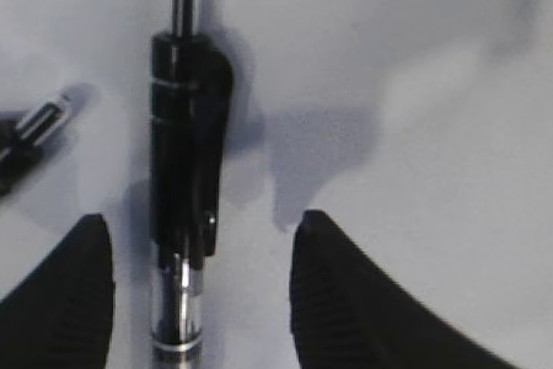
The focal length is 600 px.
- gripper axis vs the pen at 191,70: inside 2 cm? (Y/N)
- N
